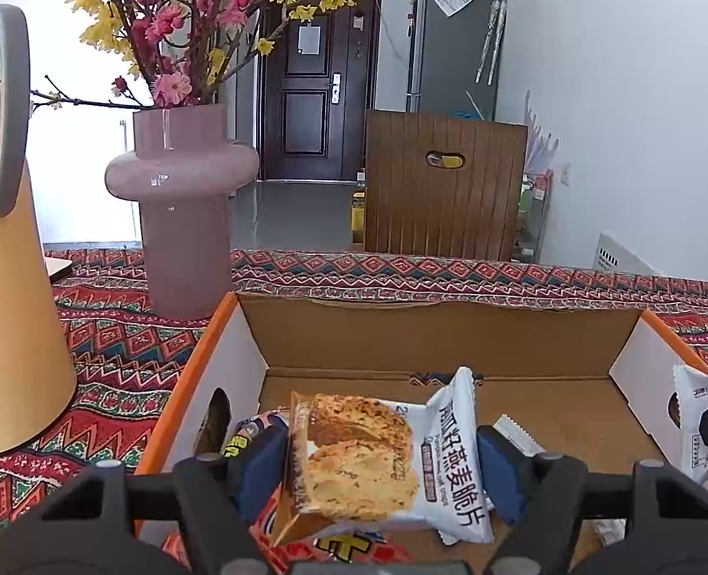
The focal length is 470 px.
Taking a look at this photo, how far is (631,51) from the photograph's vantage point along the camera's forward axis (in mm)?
1160

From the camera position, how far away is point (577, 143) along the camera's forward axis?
1610mm

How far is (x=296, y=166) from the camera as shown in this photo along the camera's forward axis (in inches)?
180.67

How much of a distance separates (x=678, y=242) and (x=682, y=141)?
27.4 centimetres

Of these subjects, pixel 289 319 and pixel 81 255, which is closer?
pixel 289 319

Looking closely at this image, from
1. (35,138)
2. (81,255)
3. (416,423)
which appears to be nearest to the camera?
(416,423)

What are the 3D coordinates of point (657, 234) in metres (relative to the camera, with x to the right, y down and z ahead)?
(0.843, -0.165, 1.097)

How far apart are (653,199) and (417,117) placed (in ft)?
2.339

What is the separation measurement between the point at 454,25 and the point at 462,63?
0.258 meters

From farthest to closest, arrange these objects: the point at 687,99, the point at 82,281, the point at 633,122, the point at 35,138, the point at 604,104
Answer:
the point at 35,138, the point at 604,104, the point at 633,122, the point at 687,99, the point at 82,281

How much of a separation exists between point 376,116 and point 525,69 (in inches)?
62.16

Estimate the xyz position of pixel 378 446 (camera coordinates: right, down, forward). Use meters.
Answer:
(0.008, 0.050, 0.140)

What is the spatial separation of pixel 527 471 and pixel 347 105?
15.246ft

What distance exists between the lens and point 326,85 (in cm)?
430.4

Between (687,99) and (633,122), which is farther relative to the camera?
(633,122)

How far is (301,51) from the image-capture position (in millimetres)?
4147

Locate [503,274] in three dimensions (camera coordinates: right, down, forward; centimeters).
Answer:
(18.7, -1.8, 56.4)

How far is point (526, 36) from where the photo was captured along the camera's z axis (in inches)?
83.34

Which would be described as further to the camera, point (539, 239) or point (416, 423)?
point (539, 239)

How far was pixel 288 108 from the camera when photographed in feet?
14.380

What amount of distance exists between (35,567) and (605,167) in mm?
1690

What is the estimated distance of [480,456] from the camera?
12.6cm

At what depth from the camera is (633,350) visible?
32.4 cm
